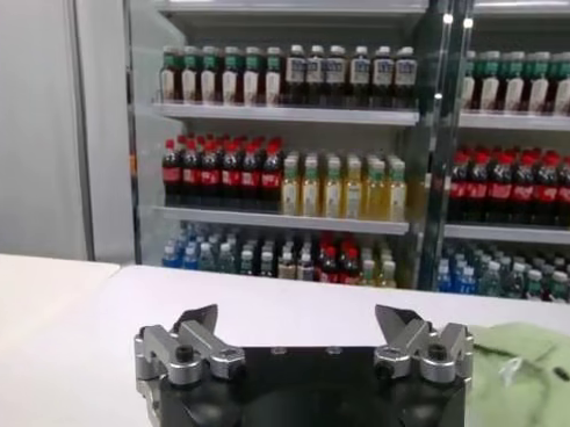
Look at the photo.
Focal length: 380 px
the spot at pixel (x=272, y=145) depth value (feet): 4.4
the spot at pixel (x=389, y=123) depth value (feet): 4.1
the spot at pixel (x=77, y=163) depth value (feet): 6.6
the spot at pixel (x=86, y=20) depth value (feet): 6.0
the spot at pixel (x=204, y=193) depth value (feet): 4.5
